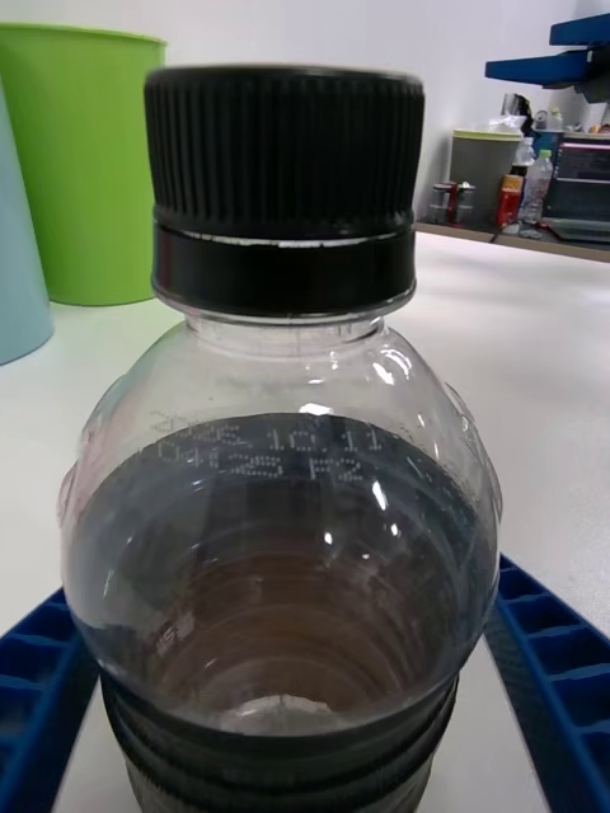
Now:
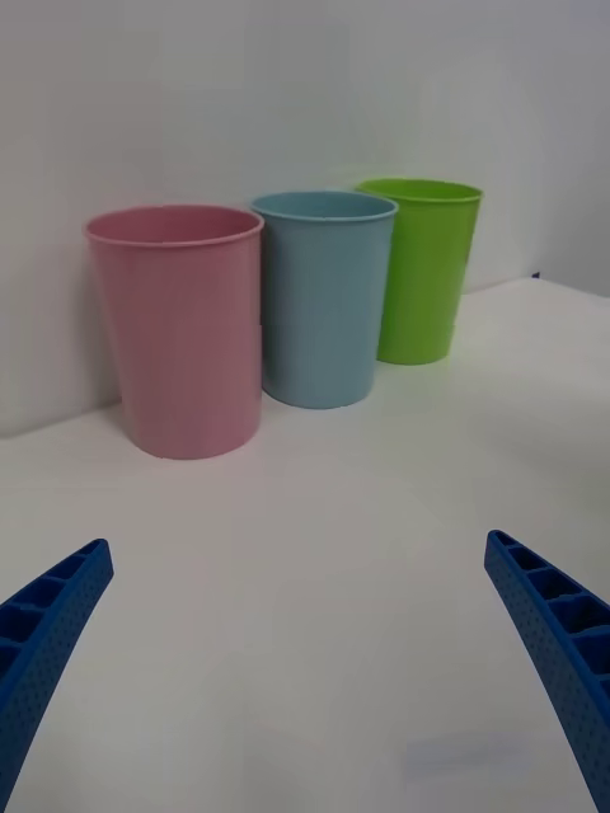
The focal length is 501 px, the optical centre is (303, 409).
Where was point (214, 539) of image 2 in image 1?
out of view
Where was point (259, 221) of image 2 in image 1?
out of view
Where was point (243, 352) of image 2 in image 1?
out of view
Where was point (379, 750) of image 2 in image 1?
out of view
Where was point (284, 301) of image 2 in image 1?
out of view
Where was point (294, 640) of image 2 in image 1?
out of view
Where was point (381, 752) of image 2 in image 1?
out of view
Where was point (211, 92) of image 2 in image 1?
out of view
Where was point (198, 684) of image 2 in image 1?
out of view
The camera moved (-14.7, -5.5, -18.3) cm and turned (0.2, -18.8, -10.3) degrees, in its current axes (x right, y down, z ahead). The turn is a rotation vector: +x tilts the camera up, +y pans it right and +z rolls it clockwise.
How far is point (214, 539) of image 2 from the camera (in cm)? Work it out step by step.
Same point in image 1: out of view, so can't triangulate
Depth by eye ~ 42.9 cm
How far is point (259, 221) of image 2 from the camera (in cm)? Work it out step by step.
Same point in image 1: out of view, so can't triangulate
Depth by eye ~ 48.2 cm
